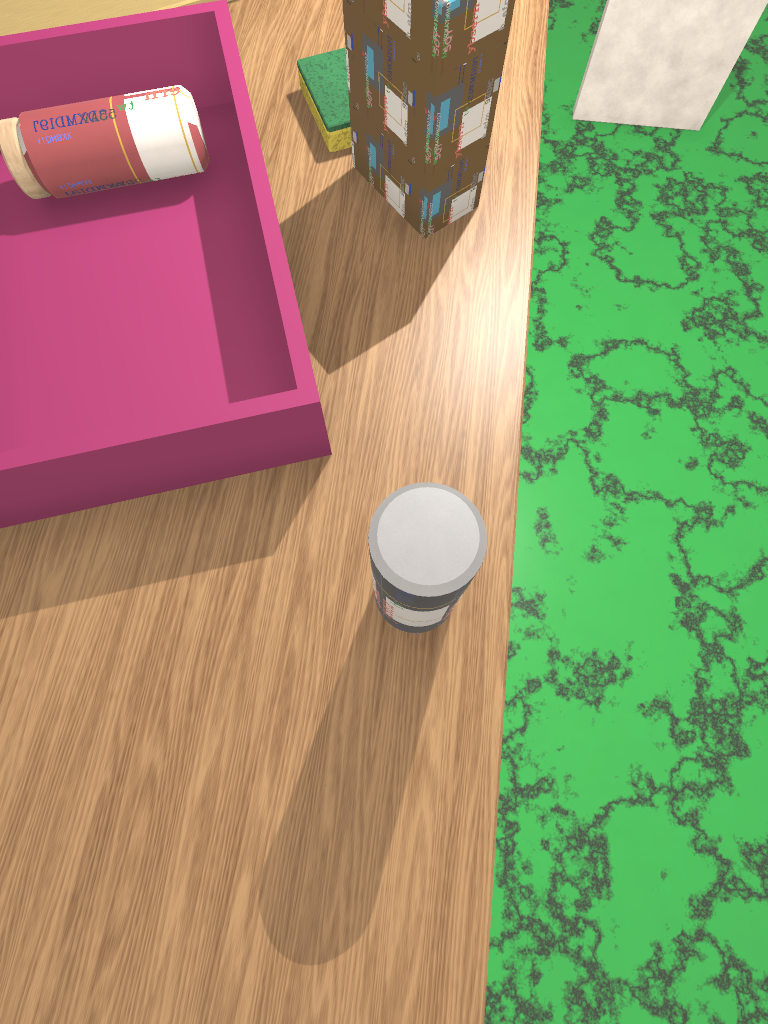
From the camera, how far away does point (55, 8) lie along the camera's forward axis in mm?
555

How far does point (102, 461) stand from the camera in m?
0.34

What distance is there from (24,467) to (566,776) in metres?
1.02

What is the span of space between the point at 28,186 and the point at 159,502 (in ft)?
0.94

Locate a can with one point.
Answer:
(424, 554)

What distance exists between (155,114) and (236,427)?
287 mm

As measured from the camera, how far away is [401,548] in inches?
9.77

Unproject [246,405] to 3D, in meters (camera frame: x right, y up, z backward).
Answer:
(-0.082, 0.063, -0.339)

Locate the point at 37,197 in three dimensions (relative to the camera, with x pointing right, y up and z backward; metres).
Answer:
(-0.286, 0.260, -0.470)

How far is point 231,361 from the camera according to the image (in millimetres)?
433

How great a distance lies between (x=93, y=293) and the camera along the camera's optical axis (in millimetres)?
454

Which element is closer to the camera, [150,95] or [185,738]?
[185,738]

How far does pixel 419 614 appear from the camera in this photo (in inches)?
11.50

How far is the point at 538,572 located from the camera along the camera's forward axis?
45.56 inches

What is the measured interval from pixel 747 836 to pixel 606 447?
0.77 meters

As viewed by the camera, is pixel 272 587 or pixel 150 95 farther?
pixel 150 95

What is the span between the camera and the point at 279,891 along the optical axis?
0.32 metres

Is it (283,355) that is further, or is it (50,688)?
(283,355)
